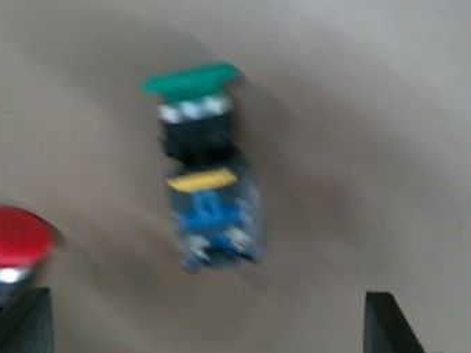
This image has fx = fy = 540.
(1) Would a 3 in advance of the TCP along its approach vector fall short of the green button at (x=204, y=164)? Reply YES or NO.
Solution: NO
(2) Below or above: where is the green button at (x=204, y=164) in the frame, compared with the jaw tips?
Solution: above
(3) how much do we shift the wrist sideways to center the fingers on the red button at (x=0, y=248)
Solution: left 3.6 in
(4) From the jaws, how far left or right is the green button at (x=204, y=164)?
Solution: left 0.2 in
